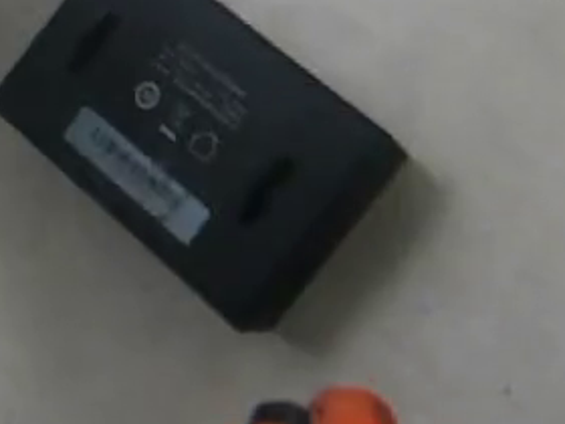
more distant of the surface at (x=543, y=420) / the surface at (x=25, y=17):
surface at (x=25, y=17)
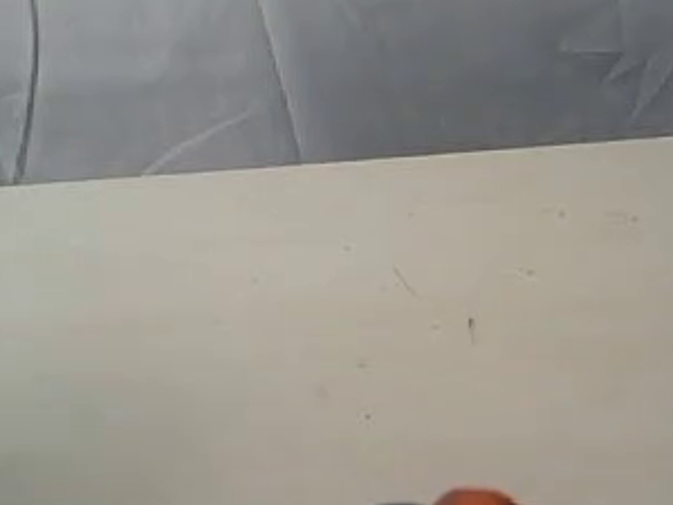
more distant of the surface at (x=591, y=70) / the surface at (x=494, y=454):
surface at (x=591, y=70)
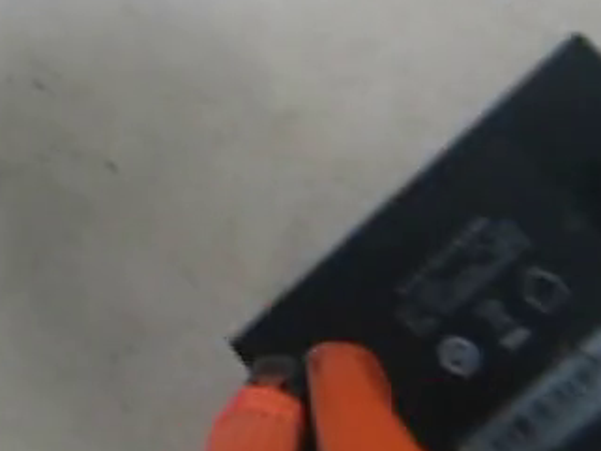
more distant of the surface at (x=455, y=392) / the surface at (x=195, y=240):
surface at (x=195, y=240)
